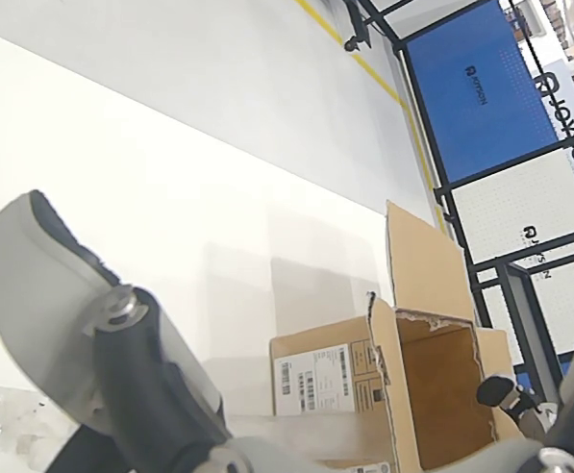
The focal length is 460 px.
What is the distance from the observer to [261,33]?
212.6cm

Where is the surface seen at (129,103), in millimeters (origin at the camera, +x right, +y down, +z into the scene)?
(-164, -139, 506)

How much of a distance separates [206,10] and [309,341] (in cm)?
170.7

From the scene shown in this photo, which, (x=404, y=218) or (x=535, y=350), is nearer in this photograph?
(x=404, y=218)

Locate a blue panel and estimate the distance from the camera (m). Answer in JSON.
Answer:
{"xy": [471, 94], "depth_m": 3.537}

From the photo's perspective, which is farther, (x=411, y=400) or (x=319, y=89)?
(x=319, y=89)

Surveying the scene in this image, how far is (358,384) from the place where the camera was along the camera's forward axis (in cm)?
46.9

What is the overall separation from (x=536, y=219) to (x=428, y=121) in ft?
4.088

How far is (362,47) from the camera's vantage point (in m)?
3.295

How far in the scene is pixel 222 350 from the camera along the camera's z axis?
507 mm

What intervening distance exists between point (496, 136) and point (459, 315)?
3178 millimetres

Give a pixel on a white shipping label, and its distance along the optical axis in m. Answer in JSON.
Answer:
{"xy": [335, 379], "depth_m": 0.489}

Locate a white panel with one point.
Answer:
(528, 236)

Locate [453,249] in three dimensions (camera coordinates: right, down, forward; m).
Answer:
(0.254, 0.023, 0.690)

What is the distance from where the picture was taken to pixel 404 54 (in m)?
3.986

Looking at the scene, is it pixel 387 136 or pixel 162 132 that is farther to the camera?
pixel 387 136

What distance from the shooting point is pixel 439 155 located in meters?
3.642

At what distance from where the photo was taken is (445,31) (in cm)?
376.1

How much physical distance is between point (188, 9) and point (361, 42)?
1852mm

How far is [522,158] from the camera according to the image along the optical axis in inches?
126.72
